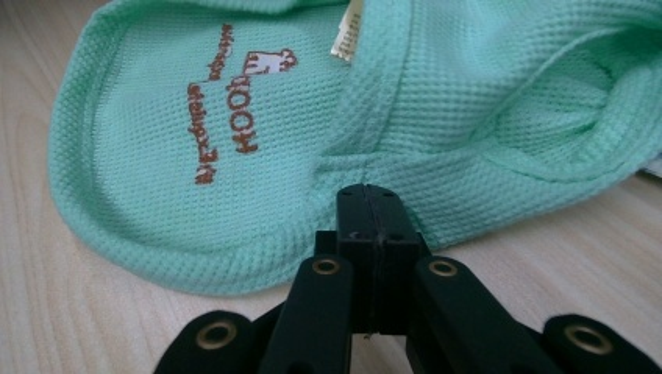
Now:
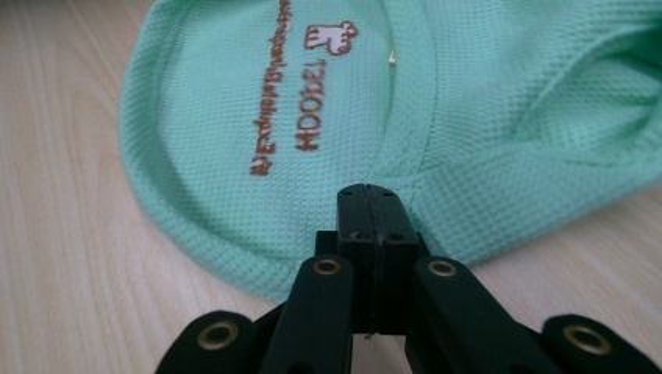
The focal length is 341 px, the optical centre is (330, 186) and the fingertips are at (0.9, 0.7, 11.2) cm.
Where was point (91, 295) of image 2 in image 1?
[29, 325]
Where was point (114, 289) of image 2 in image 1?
[55, 316]
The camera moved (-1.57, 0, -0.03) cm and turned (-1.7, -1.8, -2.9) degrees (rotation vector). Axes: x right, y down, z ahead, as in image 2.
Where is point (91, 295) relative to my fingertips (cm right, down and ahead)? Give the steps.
In image 1: (29, 325)
Lens distortion: small
Corrected for the turn = (29, 325) rotated by (1.7, 1.8, 2.9) degrees = (45, 295)
Parallax in x = 45 - 91 = -46 px
Pixels from centre = 45 - 330 = -285 px
Depth = (focal length * move right - pixels from centre * move ahead) / parallax = (341 * (-1.57) - (-285) * (-0.03)) / (-46) = (-535.37 - 8.55) / (-46) = -543.92 / (-46) = 11.8 cm
Right of the camera = (x - centre x) * depth / focal length = (91 - 330) * 11.8 / 341 = -8.3 cm
Down from the camera = (y - centre y) * depth / focal length = (295 - 186) * 11.8 / 341 = 3.8 cm
Offset = (right, down, depth) - fingertips = (-8.3, 3.8, 11.8) - (0.9, 0.7, 11.2) = (-9.2, 3.1, 0.6) cm
Would closing now pinch that exact spot? no
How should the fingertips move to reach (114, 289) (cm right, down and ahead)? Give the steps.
In image 1: (55, 316)
Lens distortion: small
Corrected for the turn = (55, 316) rotated by (1.7, 1.8, 2.9) degrees = (69, 288)
Parallax in x = 69 - 114 = -45 px
Pixels from centre = 69 - 330 = -261 px
Depth = (focal length * move right - pixels from centre * move ahead) / parallax = (341 * (-1.57) - (-261) * (-0.03)) / (-45) = (-535.37 - 7.83) / (-45) = -543.2 / (-45) = 12.1 cm
Right of the camera = (x - centre x) * depth / focal length = (114 - 330) * 12.1 / 341 = -7.7 cm
Down from the camera = (y - centre y) * depth / focal length = (289 - 186) * 12.1 / 341 = 3.7 cm
Offset = (right, down, depth) - fingertips = (-7.7, 3.7, 12.1) - (0.9, 0.7, 11.2) = (-8.6, 3.0, 0.9) cm
Would closing now pinch that exact spot? no
